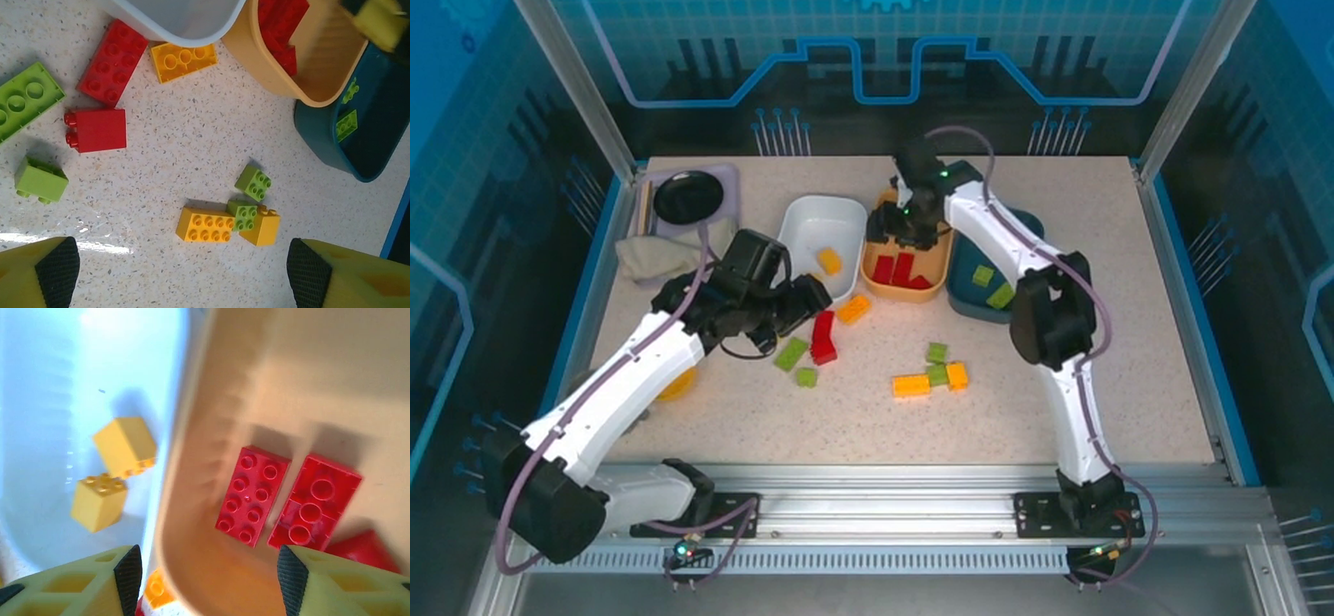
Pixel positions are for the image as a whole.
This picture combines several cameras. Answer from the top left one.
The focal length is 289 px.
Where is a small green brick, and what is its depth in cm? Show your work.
Location: (41, 180)
Edges: (17, 173), (64, 188)
Size in the image = sqrt((64 - 17)^2 + (188 - 173)^2) = 49 px
Physical size: about 3.5 cm
Depth = focal length * physical size / size in the image = 289 * 3.5 / 49 = 20.6 cm
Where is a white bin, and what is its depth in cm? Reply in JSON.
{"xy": [187, 7], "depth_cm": 26.6}
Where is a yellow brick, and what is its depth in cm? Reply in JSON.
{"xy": [183, 60], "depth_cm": 25.9}
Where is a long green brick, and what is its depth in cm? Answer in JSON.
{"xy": [12, 103], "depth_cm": 20.7}
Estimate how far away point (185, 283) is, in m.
0.341
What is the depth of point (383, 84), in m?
0.454
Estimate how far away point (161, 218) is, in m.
0.305
